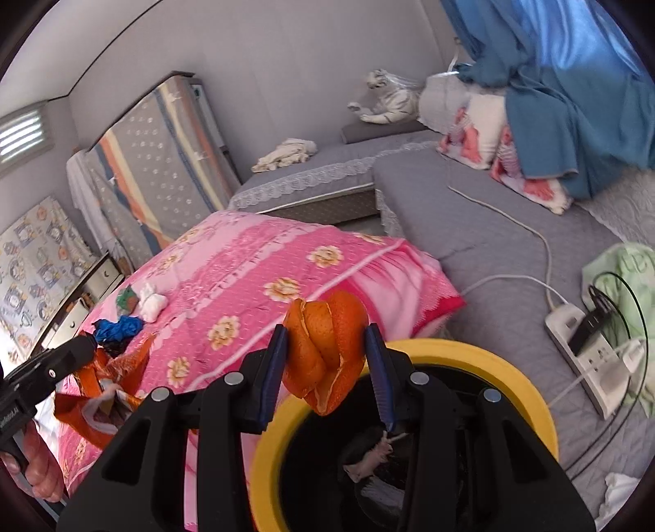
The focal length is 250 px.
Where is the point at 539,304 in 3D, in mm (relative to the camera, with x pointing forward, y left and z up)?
(308, -355, -65)

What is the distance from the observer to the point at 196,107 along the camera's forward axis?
162.9 cm

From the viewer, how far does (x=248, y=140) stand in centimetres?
214.0

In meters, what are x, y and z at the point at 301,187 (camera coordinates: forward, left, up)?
(1.456, 0.157, 0.474)

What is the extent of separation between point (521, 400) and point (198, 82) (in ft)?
9.114

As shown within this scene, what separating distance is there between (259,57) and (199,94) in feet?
2.125

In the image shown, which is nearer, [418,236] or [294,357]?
[294,357]

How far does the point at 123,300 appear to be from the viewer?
41.9 cm

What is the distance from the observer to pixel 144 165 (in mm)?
1737

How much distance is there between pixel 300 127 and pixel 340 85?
0.556 meters

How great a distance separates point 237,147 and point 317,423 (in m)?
2.518

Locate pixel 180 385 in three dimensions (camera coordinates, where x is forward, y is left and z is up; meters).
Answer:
(0.226, 0.167, -0.135)

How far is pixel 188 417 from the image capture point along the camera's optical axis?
6.0 cm

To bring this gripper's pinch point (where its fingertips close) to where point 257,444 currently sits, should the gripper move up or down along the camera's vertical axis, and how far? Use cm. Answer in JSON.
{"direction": "down", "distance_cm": 13.6}

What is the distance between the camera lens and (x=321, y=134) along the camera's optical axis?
6.939 feet

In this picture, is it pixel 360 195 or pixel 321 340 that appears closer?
pixel 321 340

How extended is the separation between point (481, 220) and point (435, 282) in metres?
0.339

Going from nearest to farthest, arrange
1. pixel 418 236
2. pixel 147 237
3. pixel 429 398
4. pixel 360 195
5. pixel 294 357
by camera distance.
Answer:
pixel 429 398
pixel 294 357
pixel 418 236
pixel 360 195
pixel 147 237

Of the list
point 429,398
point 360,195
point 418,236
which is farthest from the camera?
point 360,195

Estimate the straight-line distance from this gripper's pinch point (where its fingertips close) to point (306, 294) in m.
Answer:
0.175

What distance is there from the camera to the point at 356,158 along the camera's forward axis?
54.76 inches

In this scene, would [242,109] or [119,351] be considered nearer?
[119,351]

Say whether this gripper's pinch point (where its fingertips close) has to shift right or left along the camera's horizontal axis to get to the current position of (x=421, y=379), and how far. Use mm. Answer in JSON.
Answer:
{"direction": "right", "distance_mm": 31}

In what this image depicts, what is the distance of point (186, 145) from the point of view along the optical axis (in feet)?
5.497

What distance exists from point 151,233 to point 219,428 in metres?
2.778

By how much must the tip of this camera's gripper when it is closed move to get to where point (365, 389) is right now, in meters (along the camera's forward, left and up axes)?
(0.115, -0.039, -0.095)

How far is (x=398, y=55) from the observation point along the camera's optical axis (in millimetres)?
1623
